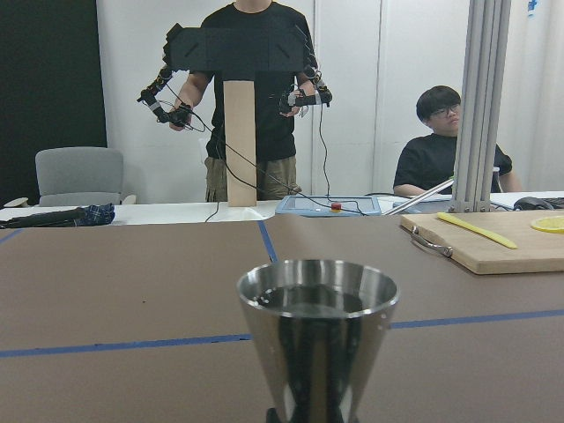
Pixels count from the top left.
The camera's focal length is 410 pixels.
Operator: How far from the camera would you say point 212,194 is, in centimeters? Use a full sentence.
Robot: Point 212,194 is at a depth of 172.4 cm.
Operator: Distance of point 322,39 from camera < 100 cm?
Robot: no
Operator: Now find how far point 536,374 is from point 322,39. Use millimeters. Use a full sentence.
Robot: Point 536,374 lies at a distance from point 322,39 of about 2532 mm.
